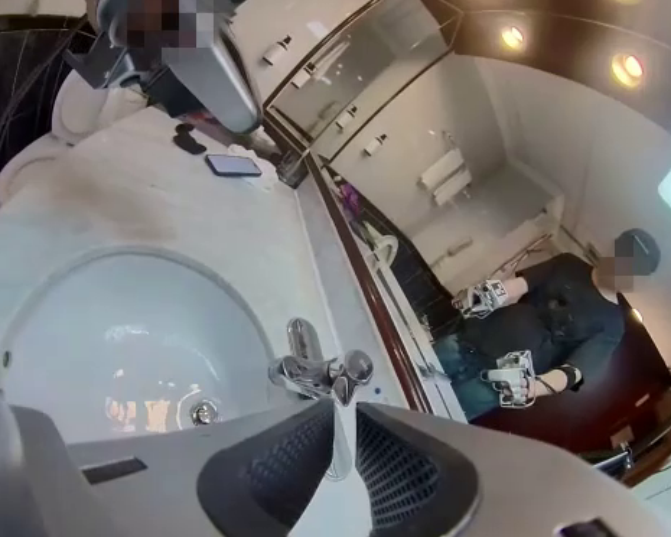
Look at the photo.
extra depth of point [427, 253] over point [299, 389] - 164 cm.
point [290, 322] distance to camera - 38 cm.
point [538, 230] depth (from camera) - 136 cm.
